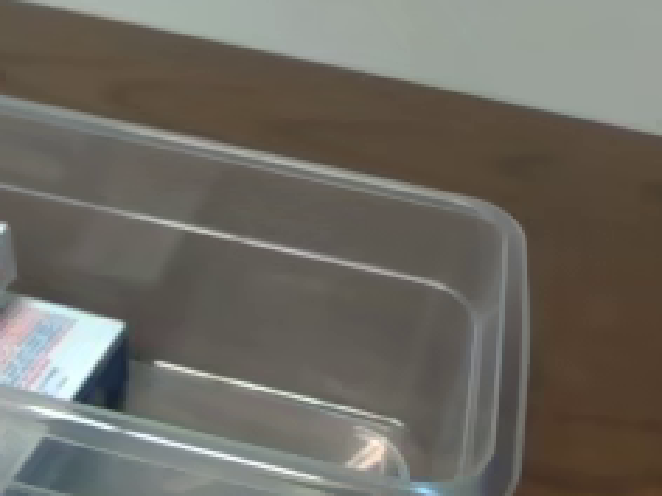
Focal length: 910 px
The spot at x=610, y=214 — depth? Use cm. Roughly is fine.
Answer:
Around 50 cm.
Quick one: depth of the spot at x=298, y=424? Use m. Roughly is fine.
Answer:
Around 0.34 m.
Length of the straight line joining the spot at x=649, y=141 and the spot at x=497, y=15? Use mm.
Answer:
Around 130 mm.
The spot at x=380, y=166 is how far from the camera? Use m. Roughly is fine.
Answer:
Around 0.51 m.
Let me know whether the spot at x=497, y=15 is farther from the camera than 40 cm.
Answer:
Yep.
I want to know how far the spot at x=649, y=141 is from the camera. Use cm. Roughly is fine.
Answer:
Around 59 cm.
